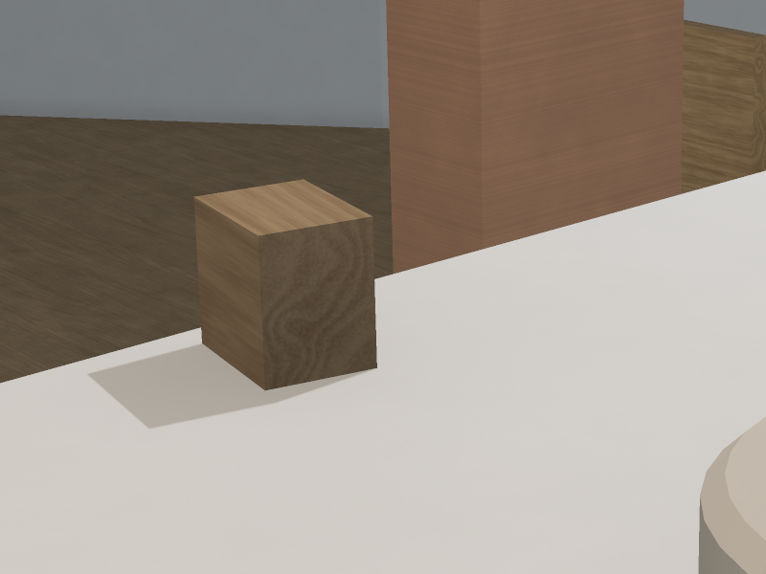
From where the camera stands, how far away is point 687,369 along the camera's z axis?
51.8 centimetres

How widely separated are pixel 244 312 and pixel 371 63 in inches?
135.62

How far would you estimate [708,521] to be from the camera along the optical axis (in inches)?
14.27

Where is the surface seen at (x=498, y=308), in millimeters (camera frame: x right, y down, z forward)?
(29, 5, 564)

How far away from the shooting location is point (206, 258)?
53.2 centimetres

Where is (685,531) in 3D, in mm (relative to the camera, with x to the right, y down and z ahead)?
(58, 47, 434)

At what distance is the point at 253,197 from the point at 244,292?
1.11 inches

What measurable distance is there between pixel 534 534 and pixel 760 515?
85mm

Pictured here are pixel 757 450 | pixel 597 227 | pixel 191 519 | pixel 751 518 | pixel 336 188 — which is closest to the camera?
pixel 751 518

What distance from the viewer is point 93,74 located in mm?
4070

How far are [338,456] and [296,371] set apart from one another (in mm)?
45

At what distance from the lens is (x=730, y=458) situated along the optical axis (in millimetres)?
378

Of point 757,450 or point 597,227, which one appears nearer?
point 757,450

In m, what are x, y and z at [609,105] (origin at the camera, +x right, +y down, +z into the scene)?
(0.173, -0.139, 1.716)

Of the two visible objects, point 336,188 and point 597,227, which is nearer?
point 597,227

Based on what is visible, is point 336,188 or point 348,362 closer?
point 348,362

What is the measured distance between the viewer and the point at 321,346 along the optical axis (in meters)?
0.52

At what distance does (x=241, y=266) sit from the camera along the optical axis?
0.51 metres

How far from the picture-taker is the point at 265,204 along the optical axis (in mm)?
525

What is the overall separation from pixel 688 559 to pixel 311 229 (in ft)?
0.42

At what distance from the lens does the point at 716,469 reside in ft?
1.24

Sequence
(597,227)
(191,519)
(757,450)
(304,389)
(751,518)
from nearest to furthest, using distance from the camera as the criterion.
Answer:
(751,518)
(757,450)
(191,519)
(304,389)
(597,227)

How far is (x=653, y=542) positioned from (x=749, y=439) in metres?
0.05
